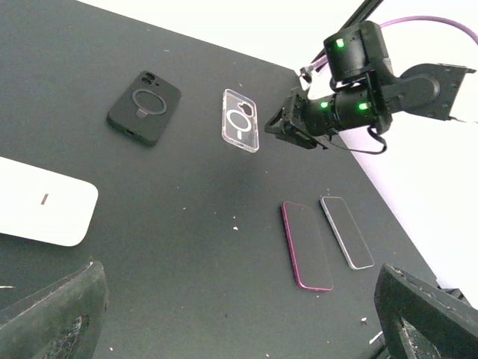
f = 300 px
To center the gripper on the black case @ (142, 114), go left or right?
left
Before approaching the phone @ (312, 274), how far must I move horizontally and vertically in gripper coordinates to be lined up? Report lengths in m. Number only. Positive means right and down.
0.106, 0.248
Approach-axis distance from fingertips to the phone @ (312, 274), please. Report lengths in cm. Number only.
27.0
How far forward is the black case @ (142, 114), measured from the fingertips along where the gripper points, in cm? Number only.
35.0
